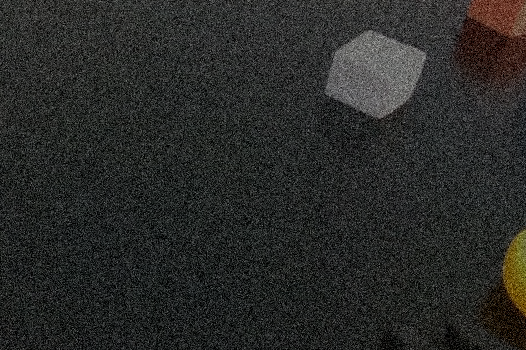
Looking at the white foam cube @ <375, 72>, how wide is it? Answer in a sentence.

The white foam cube @ <375, 72> is roughly 1.9 inches across.

